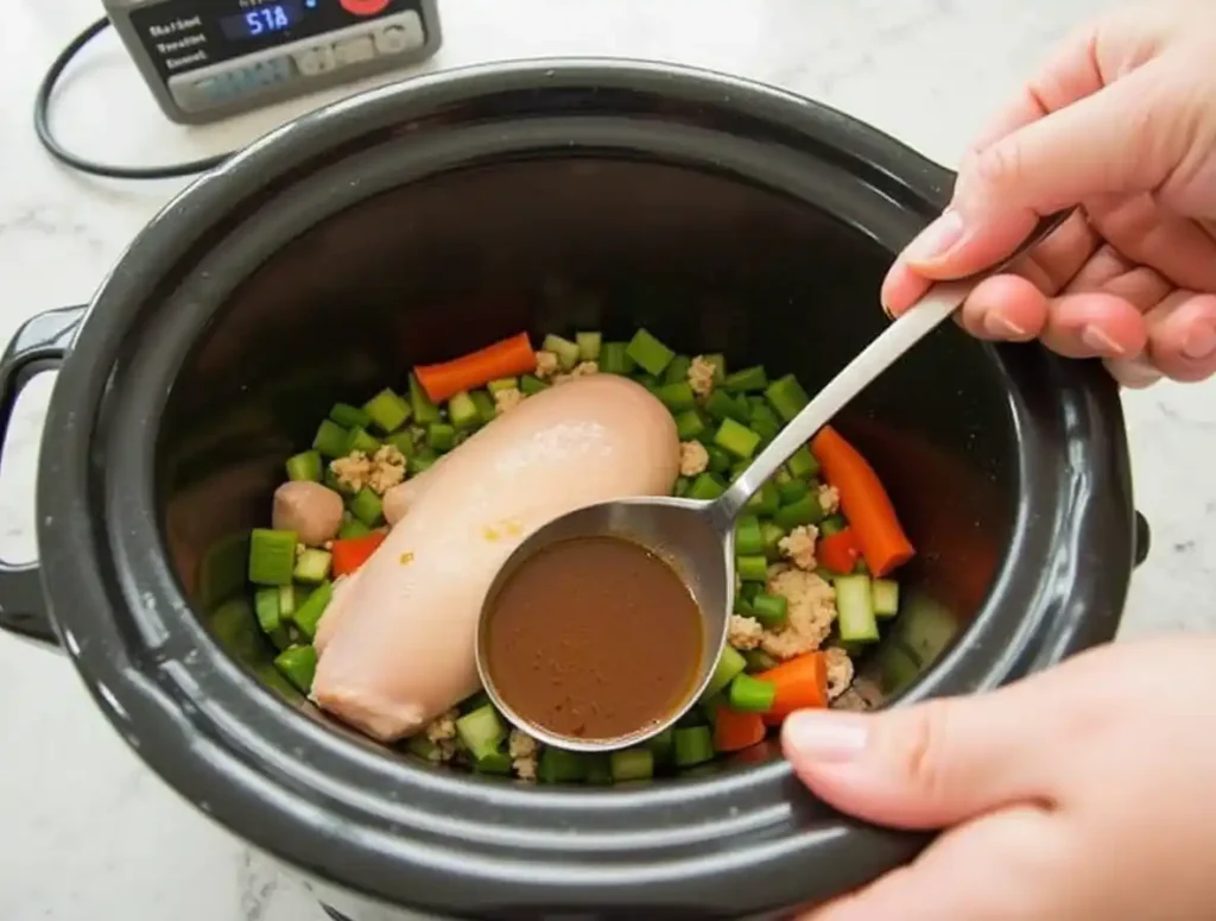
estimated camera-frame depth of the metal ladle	625 mm.
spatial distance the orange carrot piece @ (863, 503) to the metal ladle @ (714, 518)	64 mm.
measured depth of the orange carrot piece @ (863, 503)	664 mm.
